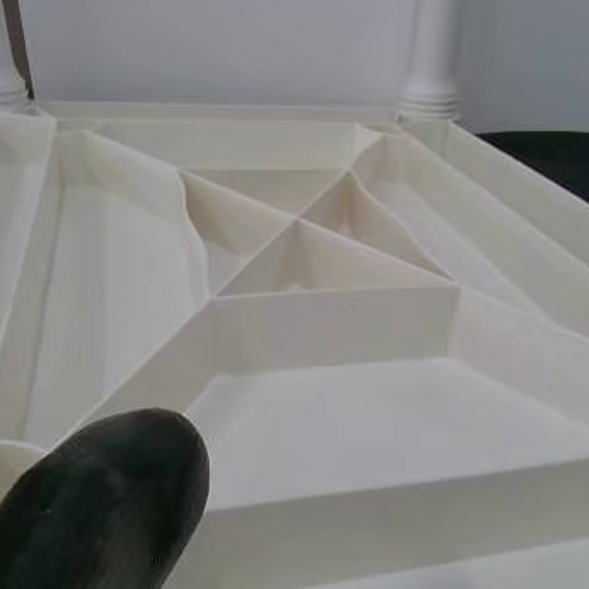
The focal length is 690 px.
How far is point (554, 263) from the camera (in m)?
0.327
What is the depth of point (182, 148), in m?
0.465
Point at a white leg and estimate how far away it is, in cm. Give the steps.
Pixel: (431, 94)
Endpoints: (411, 50), (457, 52)
Size in pixels = sqrt((457 - 411)**2 + (52 - 50)**2) = 46 px
Physical size ~ 3.6 cm
Depth = focal length * physical size / size in pixels = 690 * 3.6 / 46 = 54.0 cm
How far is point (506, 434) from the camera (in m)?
0.246
